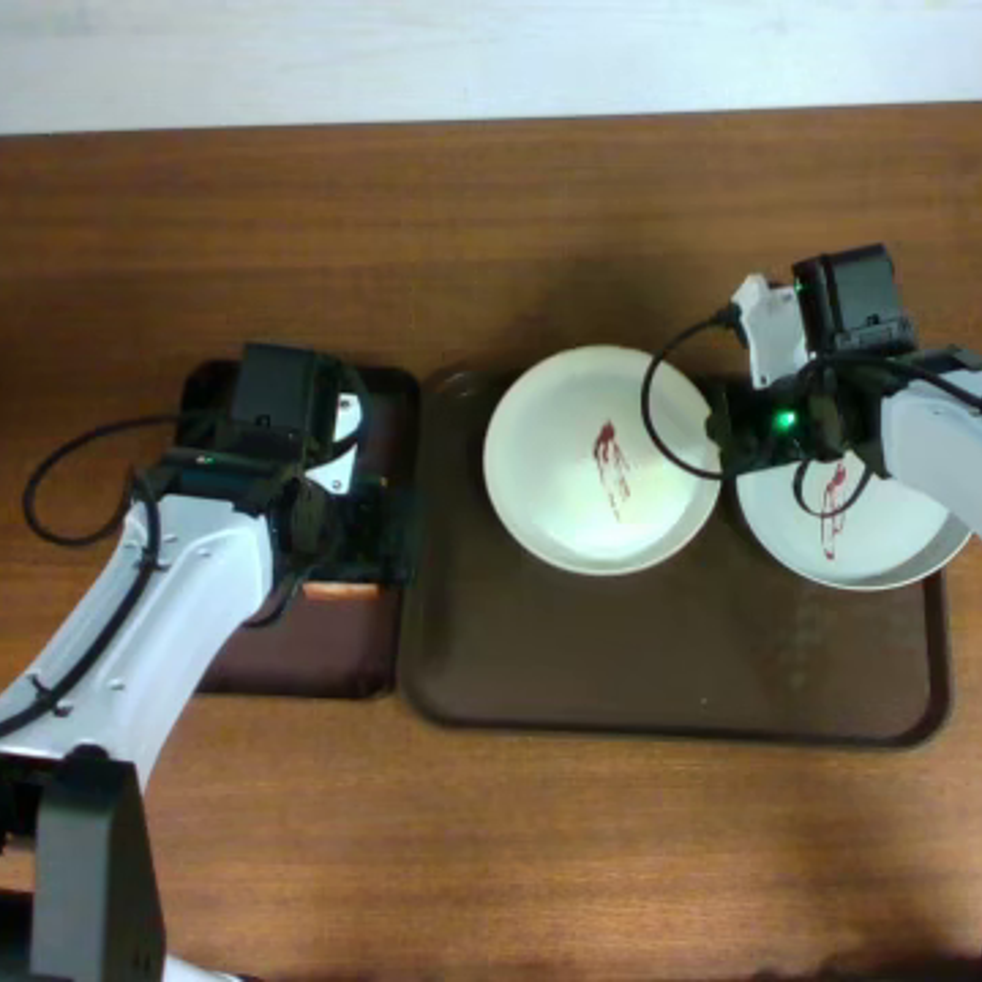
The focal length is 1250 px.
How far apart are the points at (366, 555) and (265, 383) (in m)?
0.16
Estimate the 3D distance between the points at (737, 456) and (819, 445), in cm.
5.9
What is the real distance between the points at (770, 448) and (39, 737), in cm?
53.9
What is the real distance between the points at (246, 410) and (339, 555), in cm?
14.6
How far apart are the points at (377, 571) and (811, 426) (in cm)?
30.0
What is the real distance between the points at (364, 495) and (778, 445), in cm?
28.3
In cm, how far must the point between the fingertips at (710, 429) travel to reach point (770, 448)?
10.3
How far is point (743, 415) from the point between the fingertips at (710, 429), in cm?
10.6
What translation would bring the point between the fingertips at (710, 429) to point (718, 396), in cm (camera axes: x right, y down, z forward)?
-0.6, -1.7, -10.5
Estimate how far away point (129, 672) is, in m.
0.50
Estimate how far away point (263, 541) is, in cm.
60.6
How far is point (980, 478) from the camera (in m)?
0.60
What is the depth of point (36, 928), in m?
0.44
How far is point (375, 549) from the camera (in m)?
0.80
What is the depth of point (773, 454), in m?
0.87
